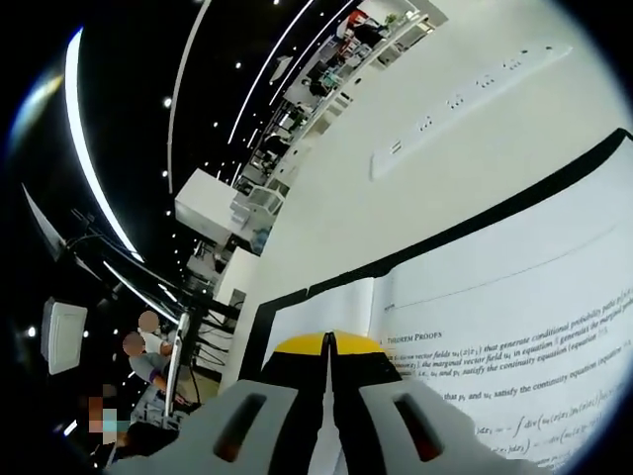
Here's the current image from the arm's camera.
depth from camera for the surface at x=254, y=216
The depth of the surface at x=254, y=216 is 138.3 in.
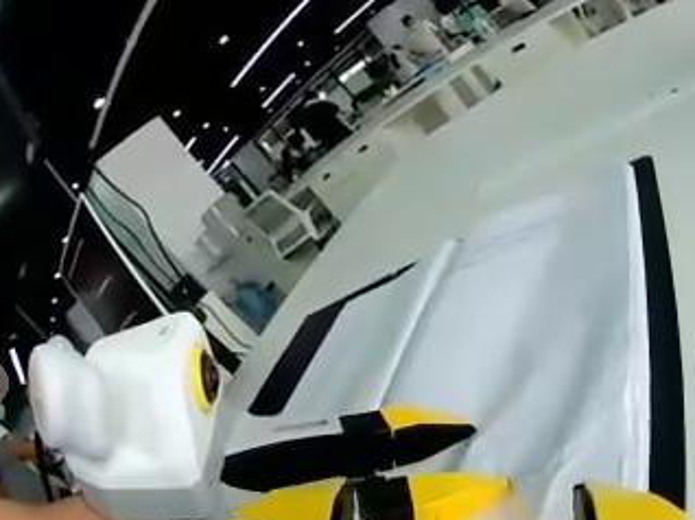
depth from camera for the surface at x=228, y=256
The depth of the surface at x=228, y=256 is 163.6 in.
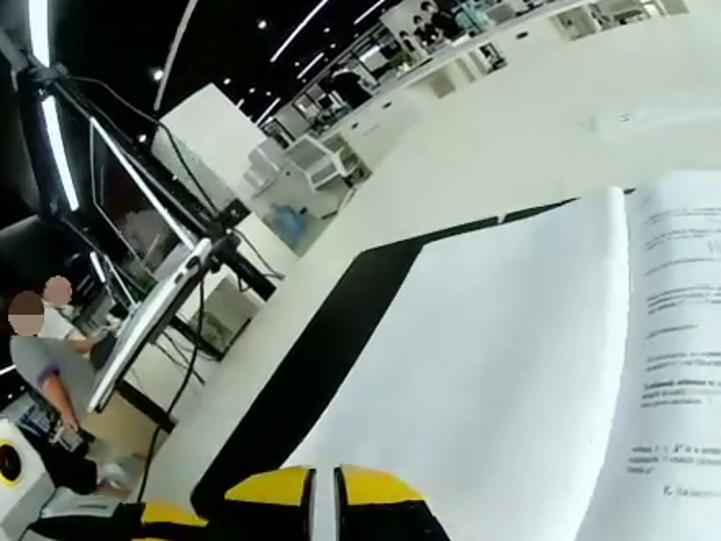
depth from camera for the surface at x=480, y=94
The depth of the surface at x=480, y=94 is 25.9 in.
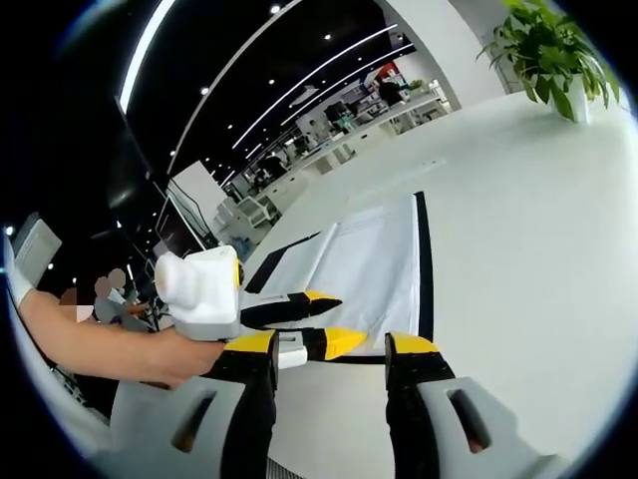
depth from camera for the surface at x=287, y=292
The depth of the surface at x=287, y=292 is 15.0 in.
